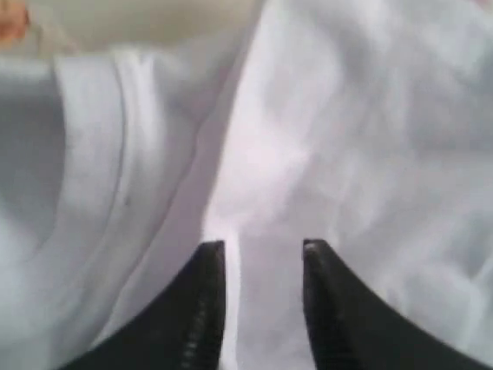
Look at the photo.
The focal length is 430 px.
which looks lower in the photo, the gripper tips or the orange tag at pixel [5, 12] the gripper tips
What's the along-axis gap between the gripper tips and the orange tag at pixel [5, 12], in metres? about 0.10m
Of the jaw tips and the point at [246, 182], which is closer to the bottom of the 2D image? the jaw tips
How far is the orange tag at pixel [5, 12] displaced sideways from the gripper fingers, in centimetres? 11cm to the left
